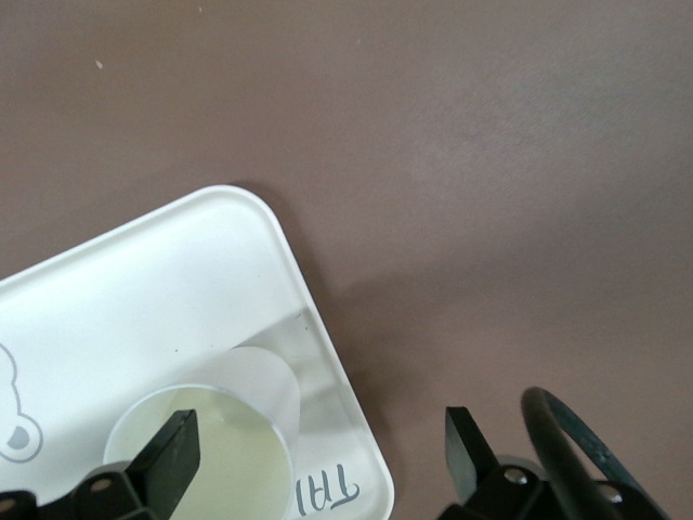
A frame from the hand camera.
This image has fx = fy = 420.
Estimate how far from the lens the surface at (465, 245) is. Give it in mm.
Answer: Around 236 millimetres.
How much distance separates the camera from the surface at (348, 391) (mm)?
Answer: Around 239 millimetres.
How far apart, point to point, are the surface at (388, 314) and the surface at (164, 98) (mm)?
Answer: Around 176 millimetres.
How much distance separates the camera from the surface at (247, 171) (mm)?
Answer: Around 237 millimetres.
What's the depth to the surface at (164, 98) (mm)?
Answer: Around 234 millimetres.
